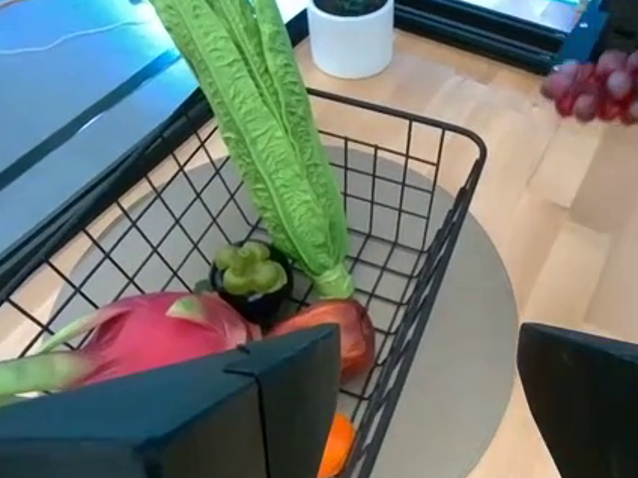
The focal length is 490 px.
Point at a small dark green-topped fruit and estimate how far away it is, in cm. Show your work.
Location: (250, 277)
Endpoints: (217, 256), (286, 299)
Size in pixels = sqrt((286 - 217)**2 + (299 - 256)**2) = 81 px
Physical size ~ 5.6 cm
Depth = focal length * physical size / size in pixels = 490 * 5.6 / 81 = 33.9 cm
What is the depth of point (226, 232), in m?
0.446
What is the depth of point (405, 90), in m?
0.584
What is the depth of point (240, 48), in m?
0.306
